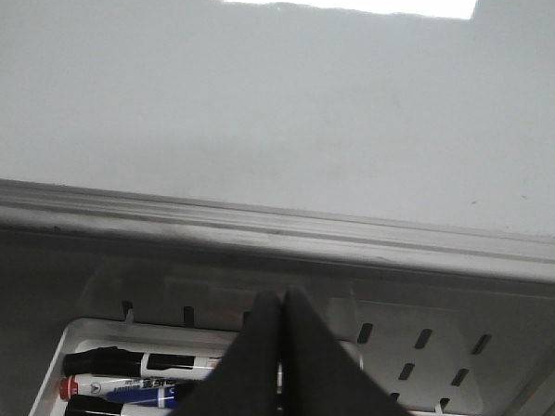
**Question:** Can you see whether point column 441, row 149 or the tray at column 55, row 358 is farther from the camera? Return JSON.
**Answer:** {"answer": "tray at column 55, row 358"}

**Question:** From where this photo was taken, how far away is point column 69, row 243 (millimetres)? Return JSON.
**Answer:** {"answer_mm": 191}

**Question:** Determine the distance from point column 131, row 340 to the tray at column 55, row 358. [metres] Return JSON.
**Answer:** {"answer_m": 0.05}

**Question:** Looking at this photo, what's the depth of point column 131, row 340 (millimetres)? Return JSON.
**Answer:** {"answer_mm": 312}

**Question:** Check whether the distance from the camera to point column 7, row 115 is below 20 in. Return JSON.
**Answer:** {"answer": true}

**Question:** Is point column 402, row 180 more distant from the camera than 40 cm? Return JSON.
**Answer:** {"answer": false}

